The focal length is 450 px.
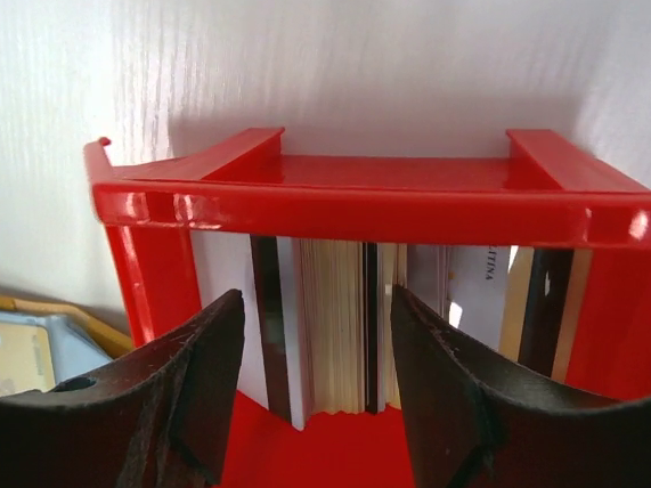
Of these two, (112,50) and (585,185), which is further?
(112,50)

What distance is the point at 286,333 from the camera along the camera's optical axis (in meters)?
0.162

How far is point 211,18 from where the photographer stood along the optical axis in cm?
15.5

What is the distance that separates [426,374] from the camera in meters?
0.099

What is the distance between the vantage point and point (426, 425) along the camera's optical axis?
0.324ft

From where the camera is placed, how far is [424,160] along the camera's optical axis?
15.6 cm

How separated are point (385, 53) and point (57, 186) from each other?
151 millimetres

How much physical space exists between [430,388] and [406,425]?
0.106 ft

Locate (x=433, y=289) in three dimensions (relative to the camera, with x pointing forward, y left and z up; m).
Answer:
(0.156, -0.038, -0.016)

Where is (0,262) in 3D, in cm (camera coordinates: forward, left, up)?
(22.1, 16.1, -0.9)

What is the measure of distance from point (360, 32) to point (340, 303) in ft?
0.305

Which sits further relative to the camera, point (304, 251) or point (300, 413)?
point (300, 413)

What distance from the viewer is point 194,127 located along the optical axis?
0.566 ft

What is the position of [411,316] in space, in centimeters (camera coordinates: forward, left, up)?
(11.9, -2.3, -1.9)

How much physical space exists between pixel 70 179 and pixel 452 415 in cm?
18.5

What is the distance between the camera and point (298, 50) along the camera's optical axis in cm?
15.4

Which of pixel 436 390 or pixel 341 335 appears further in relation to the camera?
pixel 341 335

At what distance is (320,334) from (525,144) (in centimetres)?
9.5

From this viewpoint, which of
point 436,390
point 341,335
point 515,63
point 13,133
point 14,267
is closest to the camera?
point 436,390

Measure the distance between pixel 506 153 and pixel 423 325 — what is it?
0.260 feet

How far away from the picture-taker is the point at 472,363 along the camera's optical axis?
8.7 cm

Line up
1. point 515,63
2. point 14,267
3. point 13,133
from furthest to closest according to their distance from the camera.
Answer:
point 14,267 > point 13,133 > point 515,63

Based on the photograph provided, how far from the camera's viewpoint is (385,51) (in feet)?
0.488
